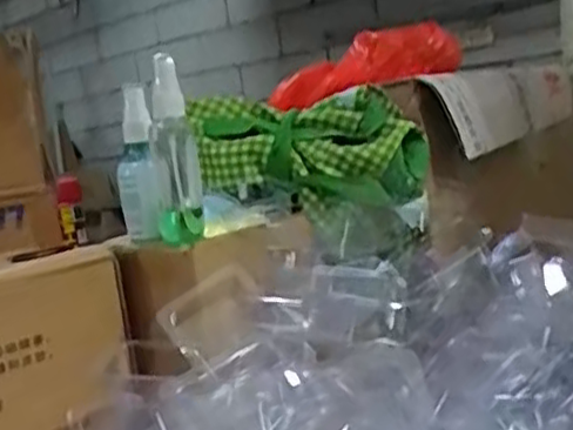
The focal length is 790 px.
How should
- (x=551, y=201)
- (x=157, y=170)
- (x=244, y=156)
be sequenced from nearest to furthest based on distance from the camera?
(x=157, y=170)
(x=244, y=156)
(x=551, y=201)

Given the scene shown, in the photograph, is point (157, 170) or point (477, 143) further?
point (477, 143)

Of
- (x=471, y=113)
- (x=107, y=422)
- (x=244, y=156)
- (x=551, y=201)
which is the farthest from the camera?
(x=551, y=201)

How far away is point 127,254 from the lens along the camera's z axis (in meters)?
0.611

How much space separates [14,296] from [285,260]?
20.6cm

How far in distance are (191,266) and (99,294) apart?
74mm

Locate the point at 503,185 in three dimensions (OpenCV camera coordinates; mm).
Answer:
(240, -33, 890)

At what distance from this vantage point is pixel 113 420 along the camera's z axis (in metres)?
0.538

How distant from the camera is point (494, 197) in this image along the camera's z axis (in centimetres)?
89.2

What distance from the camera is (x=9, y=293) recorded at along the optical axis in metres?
0.545

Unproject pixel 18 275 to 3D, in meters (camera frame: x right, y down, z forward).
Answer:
(-0.192, 0.043, 0.558)

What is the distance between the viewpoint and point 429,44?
80.9cm

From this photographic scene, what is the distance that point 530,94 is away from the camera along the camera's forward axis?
85.6cm

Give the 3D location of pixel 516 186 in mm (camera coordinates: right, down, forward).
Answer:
(258, -32, 905)

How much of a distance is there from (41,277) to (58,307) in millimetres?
25

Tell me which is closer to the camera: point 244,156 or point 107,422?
point 107,422

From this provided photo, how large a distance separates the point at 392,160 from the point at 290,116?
3.98 inches

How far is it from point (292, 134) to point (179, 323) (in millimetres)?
209

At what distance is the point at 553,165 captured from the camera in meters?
0.929

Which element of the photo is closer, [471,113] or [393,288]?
[393,288]

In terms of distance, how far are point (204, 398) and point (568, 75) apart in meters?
0.667

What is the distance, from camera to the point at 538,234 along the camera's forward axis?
72.0cm

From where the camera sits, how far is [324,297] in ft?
1.812
